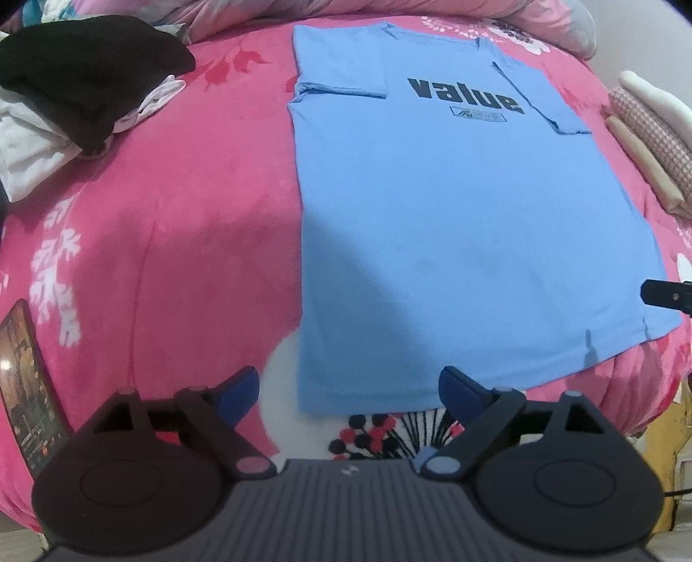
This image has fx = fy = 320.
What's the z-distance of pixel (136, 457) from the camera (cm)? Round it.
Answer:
6
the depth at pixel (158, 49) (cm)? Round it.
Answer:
28
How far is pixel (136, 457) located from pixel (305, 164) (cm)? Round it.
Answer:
27
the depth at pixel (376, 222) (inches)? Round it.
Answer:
10
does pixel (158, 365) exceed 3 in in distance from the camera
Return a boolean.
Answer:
True
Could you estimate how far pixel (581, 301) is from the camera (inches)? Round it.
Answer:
10
